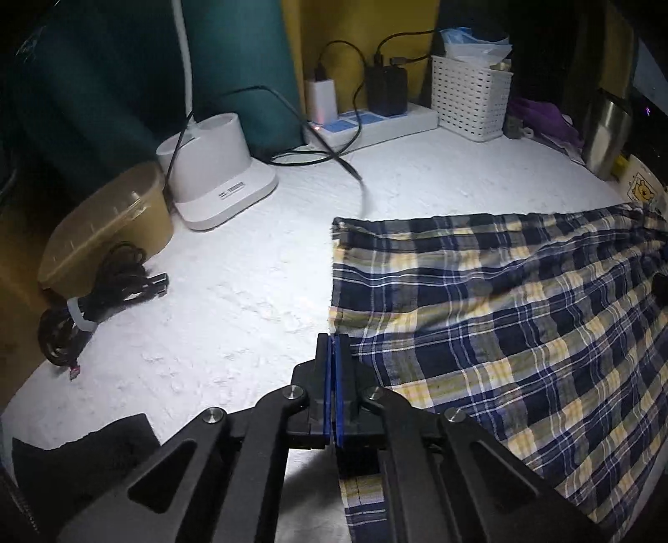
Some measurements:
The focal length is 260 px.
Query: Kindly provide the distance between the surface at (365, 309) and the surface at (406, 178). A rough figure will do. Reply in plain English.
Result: A string stretched from the surface at (365, 309) to the surface at (406, 178) would measure 6 in.
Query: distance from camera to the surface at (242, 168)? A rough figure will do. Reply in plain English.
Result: Judging by eye, the surface at (242, 168) is 9 in from the camera.
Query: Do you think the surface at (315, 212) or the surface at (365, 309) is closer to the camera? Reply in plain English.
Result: Measured from the camera, the closer of the surface at (315, 212) and the surface at (365, 309) is the surface at (365, 309).
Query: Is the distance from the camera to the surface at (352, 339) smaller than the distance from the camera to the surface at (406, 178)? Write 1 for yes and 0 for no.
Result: 1
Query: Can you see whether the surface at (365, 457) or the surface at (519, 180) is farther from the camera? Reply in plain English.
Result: Comparing how far the surface at (365, 457) and the surface at (519, 180) are from the camera, the farther is the surface at (519, 180).
